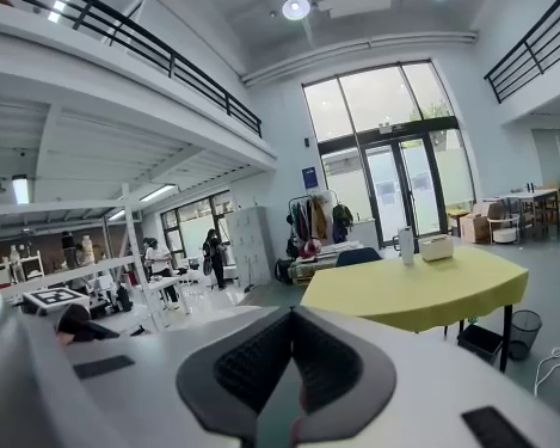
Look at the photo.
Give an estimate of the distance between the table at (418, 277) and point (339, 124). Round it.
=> approx 4.1 m
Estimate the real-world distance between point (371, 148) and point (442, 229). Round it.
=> 2.5 m or so.
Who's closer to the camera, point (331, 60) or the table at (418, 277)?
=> It looks like the table at (418, 277) is nearer.
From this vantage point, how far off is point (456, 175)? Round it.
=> 3.0 m or so.
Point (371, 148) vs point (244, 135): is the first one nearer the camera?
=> no
